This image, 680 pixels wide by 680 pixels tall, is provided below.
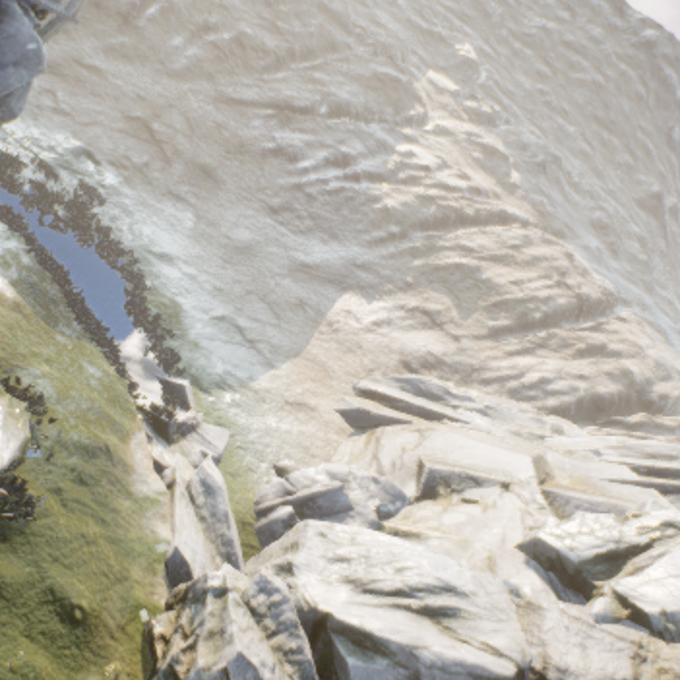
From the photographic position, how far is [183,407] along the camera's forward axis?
2013 centimetres

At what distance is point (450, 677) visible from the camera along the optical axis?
13.4 metres

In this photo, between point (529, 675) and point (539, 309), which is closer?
point (529, 675)

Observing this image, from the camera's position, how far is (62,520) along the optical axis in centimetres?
1229

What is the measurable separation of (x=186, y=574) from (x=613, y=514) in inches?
504

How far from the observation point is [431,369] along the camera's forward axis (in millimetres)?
32967

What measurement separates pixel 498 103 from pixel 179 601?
6728cm

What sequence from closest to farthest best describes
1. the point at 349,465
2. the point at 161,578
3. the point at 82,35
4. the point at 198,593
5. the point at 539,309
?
the point at 198,593
the point at 161,578
the point at 349,465
the point at 82,35
the point at 539,309

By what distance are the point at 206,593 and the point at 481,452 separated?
47.1 feet

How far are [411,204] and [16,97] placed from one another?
28.6 m

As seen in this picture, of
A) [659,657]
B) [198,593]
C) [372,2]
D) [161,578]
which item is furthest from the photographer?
[372,2]

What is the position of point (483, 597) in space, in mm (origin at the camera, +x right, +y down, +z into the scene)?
(3549, 6472, 16130)

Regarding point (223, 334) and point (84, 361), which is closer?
point (84, 361)

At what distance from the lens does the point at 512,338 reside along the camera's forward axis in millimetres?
38748

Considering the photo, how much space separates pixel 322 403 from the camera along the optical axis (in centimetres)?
2632

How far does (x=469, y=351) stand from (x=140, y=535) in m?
24.8

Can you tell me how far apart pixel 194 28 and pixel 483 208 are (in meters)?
24.2

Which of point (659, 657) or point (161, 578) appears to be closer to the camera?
point (161, 578)

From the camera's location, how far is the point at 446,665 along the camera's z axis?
1345 cm

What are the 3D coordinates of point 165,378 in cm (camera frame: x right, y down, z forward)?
(-591, 130, 2048)

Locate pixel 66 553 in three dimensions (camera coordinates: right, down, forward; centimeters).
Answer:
(-541, 421, 1194)

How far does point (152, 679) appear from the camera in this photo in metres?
11.7

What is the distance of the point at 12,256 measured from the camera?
58.9 ft
